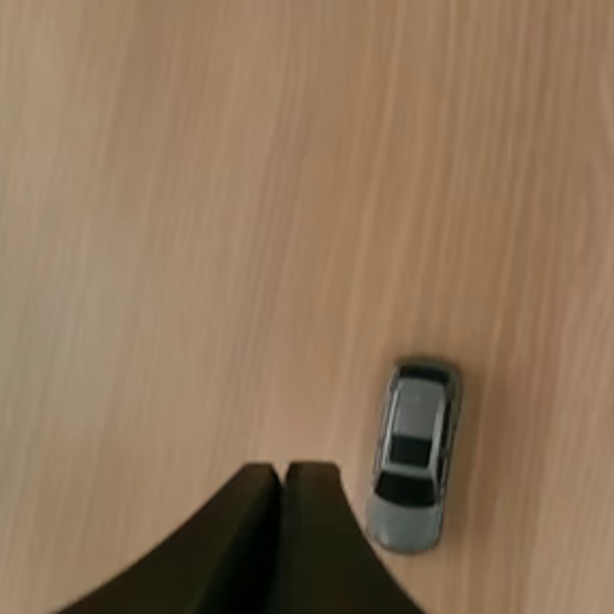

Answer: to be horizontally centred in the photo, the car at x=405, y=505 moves left.
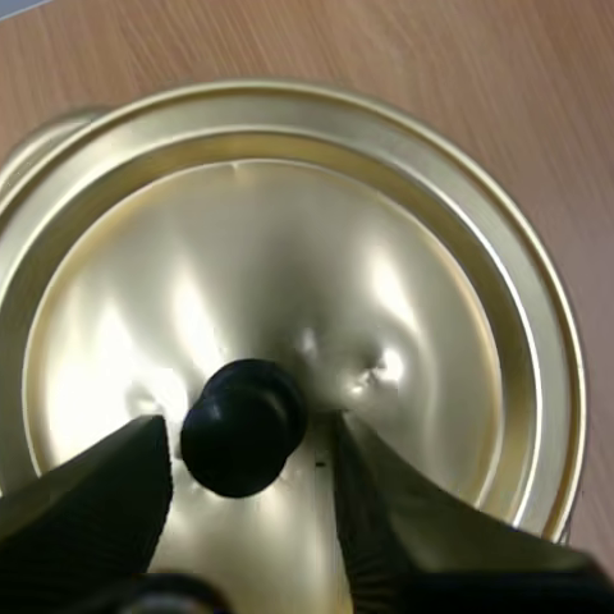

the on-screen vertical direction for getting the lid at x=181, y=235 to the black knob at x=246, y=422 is down
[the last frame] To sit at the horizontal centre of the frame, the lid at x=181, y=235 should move right.
